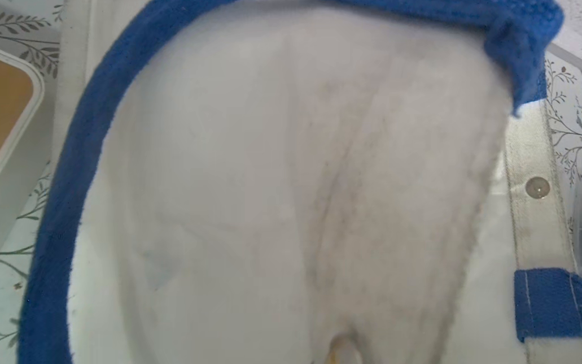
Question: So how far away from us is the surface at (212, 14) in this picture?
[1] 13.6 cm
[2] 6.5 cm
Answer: 1

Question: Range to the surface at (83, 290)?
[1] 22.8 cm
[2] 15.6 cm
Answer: 2

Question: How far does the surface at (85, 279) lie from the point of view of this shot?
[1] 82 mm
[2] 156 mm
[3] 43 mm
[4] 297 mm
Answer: 2

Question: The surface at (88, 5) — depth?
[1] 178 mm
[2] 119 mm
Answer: 1

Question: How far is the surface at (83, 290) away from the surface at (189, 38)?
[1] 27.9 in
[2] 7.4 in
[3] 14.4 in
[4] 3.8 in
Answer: 4

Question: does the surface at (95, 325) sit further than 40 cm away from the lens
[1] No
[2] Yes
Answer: 1

